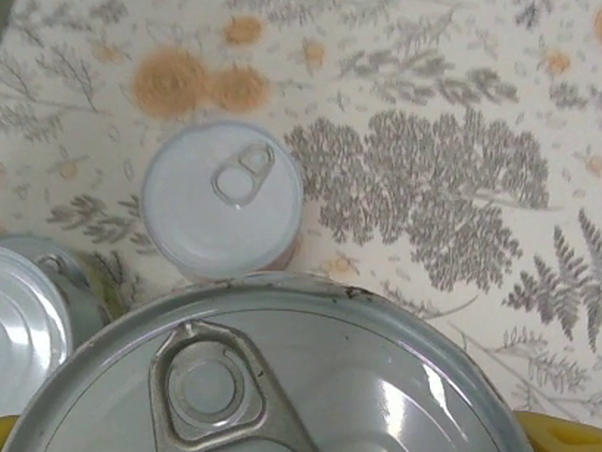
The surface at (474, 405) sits 3.0 inches from the camera.
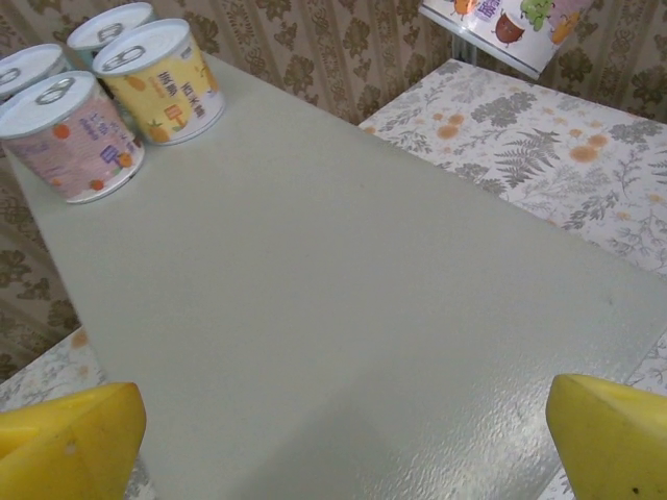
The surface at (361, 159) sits 10.1 inches from the camera.
